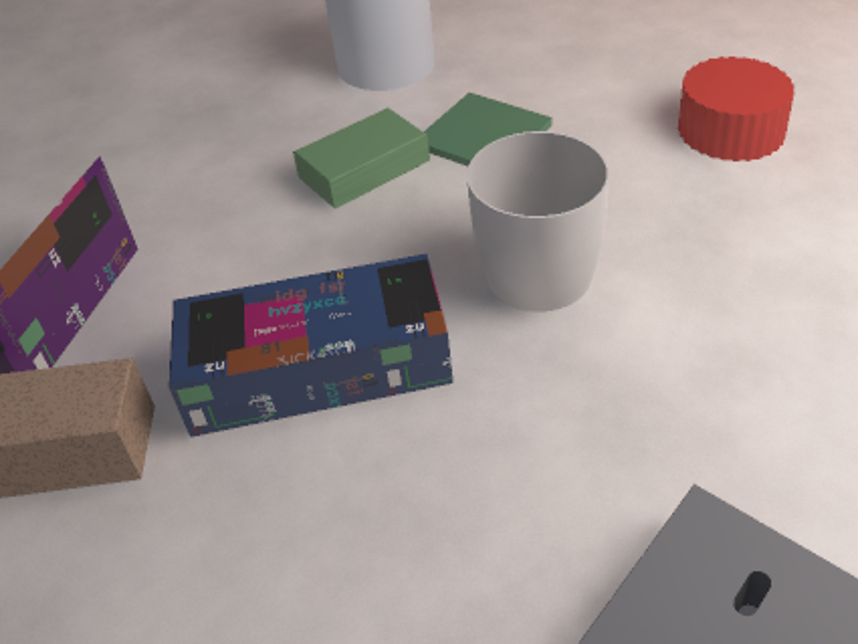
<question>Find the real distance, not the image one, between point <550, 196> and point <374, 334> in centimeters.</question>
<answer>about 12.2 centimeters</answer>
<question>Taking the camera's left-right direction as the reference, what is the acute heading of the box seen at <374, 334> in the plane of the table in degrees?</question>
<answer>about 10 deg</answer>
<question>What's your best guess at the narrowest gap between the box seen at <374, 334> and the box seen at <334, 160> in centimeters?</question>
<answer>about 8.3 centimeters</answer>
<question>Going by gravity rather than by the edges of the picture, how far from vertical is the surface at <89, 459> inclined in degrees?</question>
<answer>about 0 deg</answer>
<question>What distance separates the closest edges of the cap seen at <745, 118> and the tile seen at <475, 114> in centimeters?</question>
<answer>about 7.2 centimeters</answer>
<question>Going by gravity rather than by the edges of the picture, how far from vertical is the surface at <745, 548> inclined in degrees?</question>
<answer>about 90 deg</answer>
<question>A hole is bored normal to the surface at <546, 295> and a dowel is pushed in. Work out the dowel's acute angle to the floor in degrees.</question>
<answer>about 10 deg</answer>
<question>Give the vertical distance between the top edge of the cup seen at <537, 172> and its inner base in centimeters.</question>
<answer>about 6.0 centimeters</answer>
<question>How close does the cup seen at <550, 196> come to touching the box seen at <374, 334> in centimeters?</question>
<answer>about 2.3 centimeters</answer>
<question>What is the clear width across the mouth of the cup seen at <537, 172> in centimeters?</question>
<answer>about 6.0 centimeters</answer>
